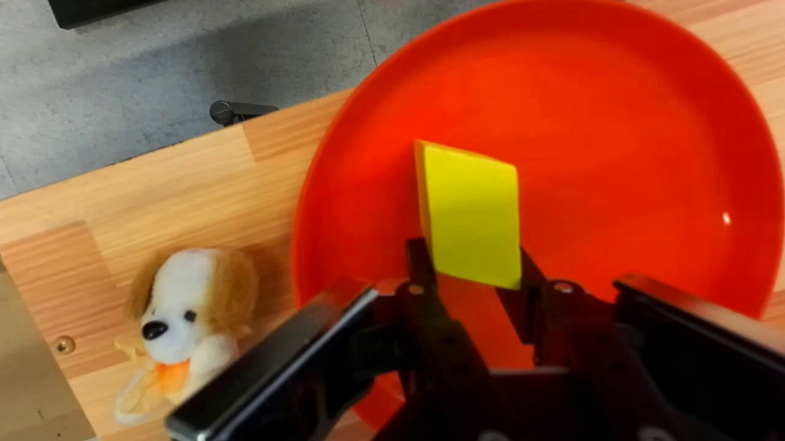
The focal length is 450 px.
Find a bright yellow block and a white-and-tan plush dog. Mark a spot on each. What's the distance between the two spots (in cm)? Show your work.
Bright yellow block: at (467, 182), depth ≈ 14.6 cm
White-and-tan plush dog: at (194, 288), depth ≈ 15.6 cm
Gap across the image ≈ 10.0 cm
Depth gap = 15.6 - 14.6 = 1.0 cm
Total distance = √(gap across the image² + depth gap²) = √(10.0² + 1.0²) = 10.0 cm
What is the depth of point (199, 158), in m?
0.172
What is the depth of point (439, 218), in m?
0.148
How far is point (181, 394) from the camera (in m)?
0.155
